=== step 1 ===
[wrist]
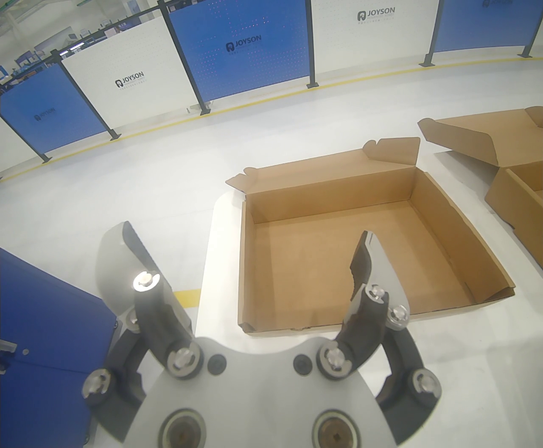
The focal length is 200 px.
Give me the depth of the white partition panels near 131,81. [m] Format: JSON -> {"value_m": 2.54}
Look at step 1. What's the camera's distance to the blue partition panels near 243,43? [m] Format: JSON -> {"value_m": 2.31}
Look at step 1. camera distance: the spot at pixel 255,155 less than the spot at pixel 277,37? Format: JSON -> {"value": true}
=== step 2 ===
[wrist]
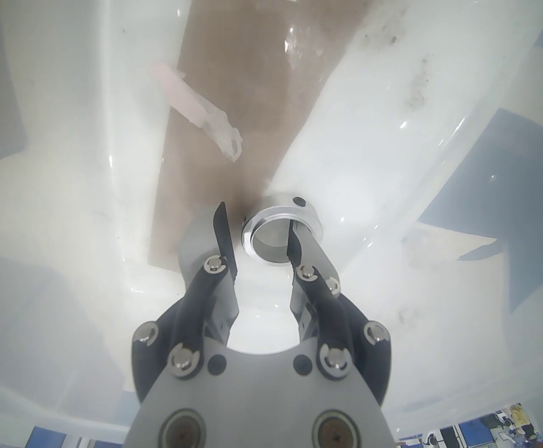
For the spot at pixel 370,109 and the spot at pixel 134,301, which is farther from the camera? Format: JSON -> {"value": "spot at pixel 134,301"}
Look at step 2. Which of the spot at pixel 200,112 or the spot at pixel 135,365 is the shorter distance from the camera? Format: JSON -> {"value": "spot at pixel 135,365"}
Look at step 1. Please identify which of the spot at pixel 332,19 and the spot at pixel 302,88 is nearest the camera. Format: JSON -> {"value": "spot at pixel 332,19"}
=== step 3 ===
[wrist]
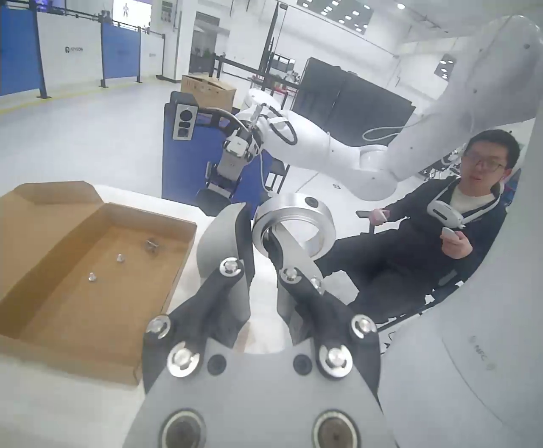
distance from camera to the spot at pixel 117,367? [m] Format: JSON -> {"value_m": 0.24}
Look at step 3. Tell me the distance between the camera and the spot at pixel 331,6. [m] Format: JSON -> {"value_m": 4.51}
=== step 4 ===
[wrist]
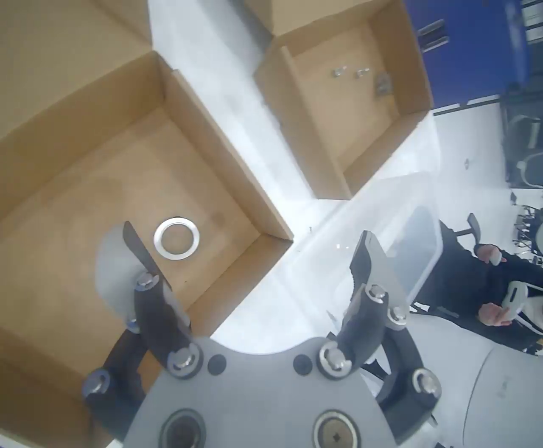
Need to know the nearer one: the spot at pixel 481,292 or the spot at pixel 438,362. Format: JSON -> {"value": "spot at pixel 438,362"}
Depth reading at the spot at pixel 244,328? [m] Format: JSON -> {"value_m": 0.30}
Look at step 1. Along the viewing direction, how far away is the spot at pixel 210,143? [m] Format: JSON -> {"value_m": 2.30}
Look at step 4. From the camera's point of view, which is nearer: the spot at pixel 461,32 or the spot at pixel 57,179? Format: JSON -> {"value": "spot at pixel 57,179"}
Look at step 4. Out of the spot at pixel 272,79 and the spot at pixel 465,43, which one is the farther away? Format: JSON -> {"value": "spot at pixel 465,43"}
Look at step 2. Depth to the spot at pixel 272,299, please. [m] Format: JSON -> {"value_m": 0.18}
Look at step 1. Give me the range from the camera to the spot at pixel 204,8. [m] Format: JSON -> {"value_m": 2.02}
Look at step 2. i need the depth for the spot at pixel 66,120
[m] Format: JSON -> {"value_m": 0.10}
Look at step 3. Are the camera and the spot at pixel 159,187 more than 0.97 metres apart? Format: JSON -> {"value": true}
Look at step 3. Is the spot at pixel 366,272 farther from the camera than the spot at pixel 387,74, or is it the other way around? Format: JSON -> {"value": "spot at pixel 387,74"}
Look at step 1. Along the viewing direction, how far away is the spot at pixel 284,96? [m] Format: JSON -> {"value_m": 2.70}
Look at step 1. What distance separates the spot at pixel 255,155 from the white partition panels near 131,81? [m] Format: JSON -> {"value_m": 2.16}
